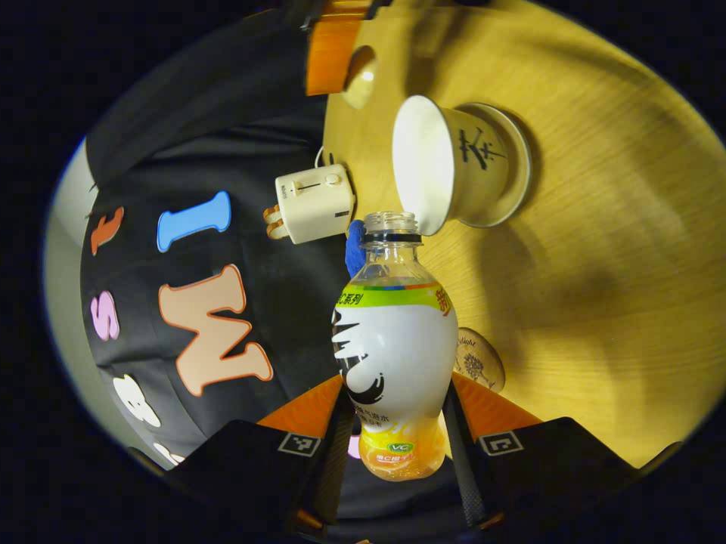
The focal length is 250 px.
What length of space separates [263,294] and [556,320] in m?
0.600

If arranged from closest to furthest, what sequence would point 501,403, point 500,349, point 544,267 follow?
point 501,403
point 544,267
point 500,349

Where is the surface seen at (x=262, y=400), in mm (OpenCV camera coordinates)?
(-270, 363, 499)

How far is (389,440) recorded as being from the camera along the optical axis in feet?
0.316

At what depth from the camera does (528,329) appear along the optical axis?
13.7cm

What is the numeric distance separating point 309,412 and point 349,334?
45 millimetres

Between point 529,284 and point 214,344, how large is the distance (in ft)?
2.141

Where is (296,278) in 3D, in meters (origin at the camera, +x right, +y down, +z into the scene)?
(-0.174, 0.018, 0.610)

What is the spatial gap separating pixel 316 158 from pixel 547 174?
792 mm

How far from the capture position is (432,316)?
90mm

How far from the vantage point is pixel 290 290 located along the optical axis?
23.47 inches

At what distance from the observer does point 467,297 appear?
0.200 m

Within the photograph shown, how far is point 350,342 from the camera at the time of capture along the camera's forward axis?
93mm

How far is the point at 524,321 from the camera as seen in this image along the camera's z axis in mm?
141

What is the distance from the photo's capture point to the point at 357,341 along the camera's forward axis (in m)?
0.091

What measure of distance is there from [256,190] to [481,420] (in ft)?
2.708

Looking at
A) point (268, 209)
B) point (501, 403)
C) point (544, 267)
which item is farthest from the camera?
point (268, 209)

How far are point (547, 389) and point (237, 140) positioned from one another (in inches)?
39.12

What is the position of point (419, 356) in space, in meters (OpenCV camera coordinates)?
(0.021, 0.037, 0.086)

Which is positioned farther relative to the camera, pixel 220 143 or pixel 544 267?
pixel 220 143

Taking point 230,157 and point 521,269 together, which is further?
point 230,157

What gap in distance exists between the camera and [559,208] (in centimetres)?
9.5

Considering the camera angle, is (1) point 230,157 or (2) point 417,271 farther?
(1) point 230,157
